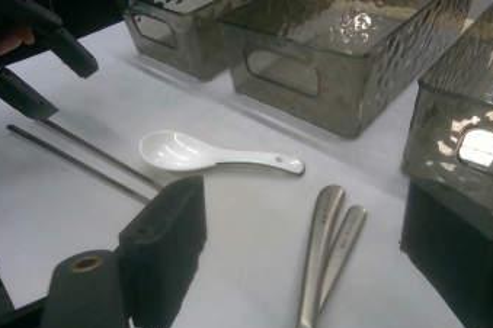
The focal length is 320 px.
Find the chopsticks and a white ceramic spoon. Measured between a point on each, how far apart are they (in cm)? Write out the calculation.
Chopsticks: at (76, 161), depth ≈ 28.5 cm
White ceramic spoon: at (208, 154), depth ≈ 26.6 cm
Offset in the image plane ≈ 12.5 cm
Depth offset = 28.5 - 26.6 = 1.9 cm
Distance = √(offset in the image plane² + depth offset²) = √(12.5² + 1.9²) = 12.6 cm
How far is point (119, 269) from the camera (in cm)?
6.5
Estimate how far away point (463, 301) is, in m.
0.08
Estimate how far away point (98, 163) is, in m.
0.28
